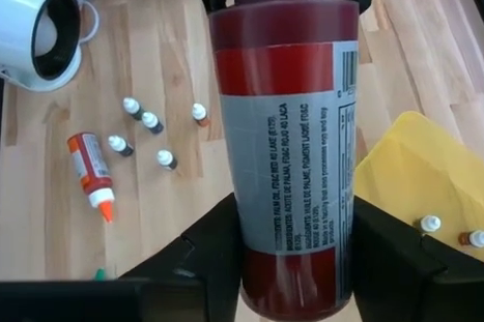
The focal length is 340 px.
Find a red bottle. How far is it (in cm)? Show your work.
Pixel: (287, 145)
Opposite edges: (227, 146), (353, 146)
Size in the image = 353 - 227 = 126 px
True size ≈ 2.9 cm
Distance = focal length * true size / size in the image = 340 * 2.9 / 126 = 7.8 cm
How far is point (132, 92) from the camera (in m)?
0.483
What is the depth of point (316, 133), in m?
0.072
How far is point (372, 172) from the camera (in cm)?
44.5
